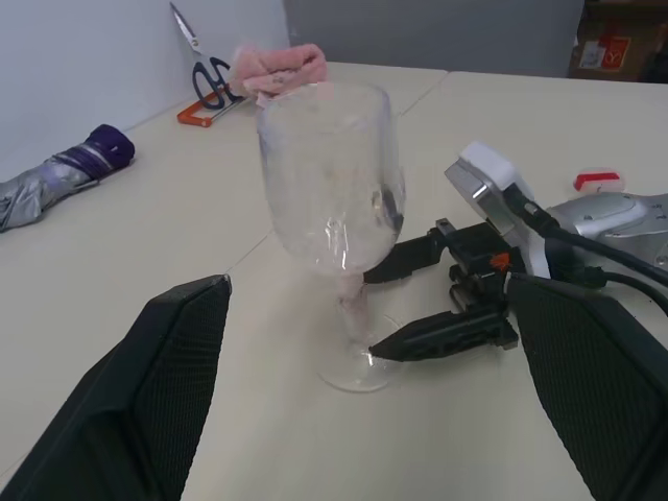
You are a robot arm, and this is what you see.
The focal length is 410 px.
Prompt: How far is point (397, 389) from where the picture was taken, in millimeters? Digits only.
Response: 257

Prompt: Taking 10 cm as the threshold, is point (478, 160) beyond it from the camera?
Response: yes

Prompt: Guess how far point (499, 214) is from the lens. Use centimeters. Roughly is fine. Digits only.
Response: 22

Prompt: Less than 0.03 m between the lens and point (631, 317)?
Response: no

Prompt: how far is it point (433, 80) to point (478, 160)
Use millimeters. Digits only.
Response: 476

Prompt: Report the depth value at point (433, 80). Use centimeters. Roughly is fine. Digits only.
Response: 64

